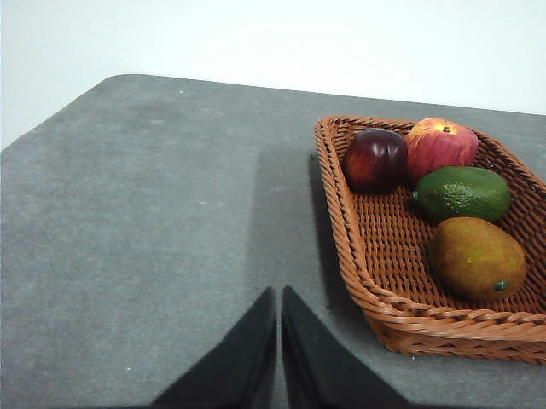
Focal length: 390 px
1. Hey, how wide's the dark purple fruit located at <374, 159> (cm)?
6.0 cm, roughly.
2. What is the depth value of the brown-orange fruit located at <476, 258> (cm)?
I'd say 25.5 cm.
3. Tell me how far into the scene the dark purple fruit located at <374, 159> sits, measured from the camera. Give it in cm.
36.6 cm, roughly.
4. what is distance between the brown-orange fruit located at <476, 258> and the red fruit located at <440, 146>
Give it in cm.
Roughly 14.5 cm.
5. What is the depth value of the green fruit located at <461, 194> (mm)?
Roughly 327 mm from the viewpoint.
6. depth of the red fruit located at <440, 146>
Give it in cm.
It's 36.6 cm away.
